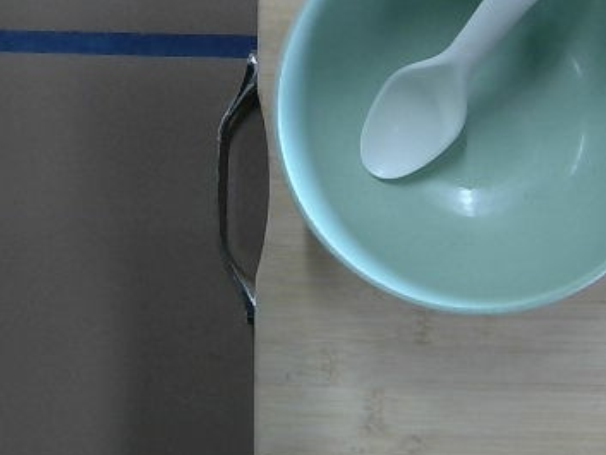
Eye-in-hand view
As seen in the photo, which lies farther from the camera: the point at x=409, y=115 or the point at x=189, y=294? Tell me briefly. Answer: The point at x=189, y=294 is the more distant one.
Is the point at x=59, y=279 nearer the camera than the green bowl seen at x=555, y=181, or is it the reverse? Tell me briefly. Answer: The green bowl seen at x=555, y=181 is in front.
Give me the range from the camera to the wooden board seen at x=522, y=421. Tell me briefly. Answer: Close to 33.3 cm.
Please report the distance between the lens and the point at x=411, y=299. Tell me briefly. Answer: 26.3 cm or so.
